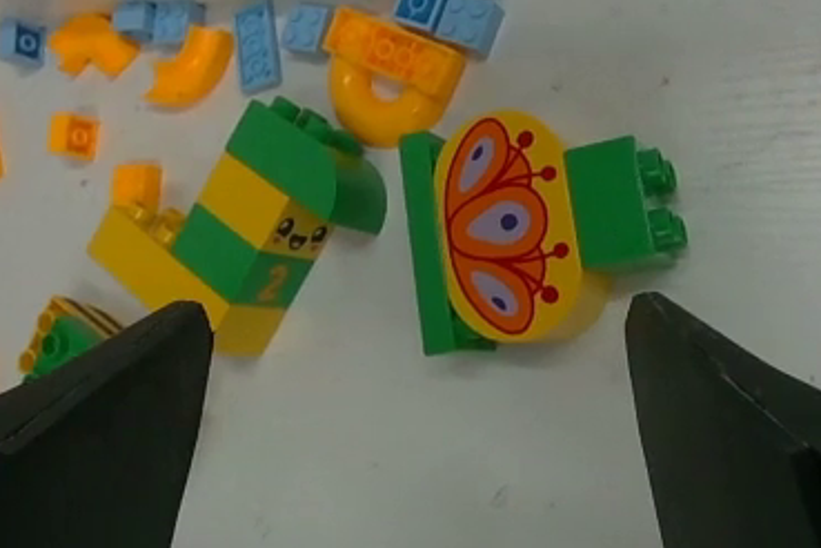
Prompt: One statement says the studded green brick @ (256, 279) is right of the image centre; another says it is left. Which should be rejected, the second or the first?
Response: the first

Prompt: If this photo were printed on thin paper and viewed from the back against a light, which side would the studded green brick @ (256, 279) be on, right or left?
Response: right

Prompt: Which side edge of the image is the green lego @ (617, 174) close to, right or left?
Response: right

